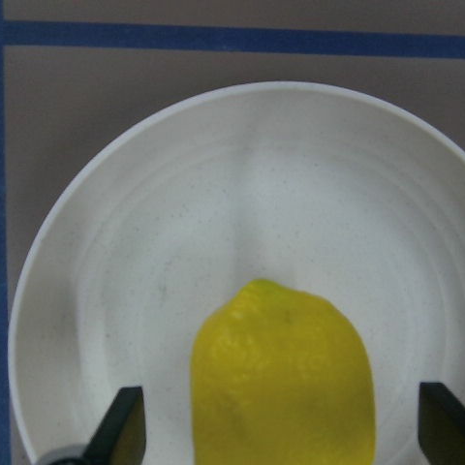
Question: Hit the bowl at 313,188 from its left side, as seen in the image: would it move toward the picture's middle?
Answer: No

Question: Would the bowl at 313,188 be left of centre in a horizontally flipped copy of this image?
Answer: Yes

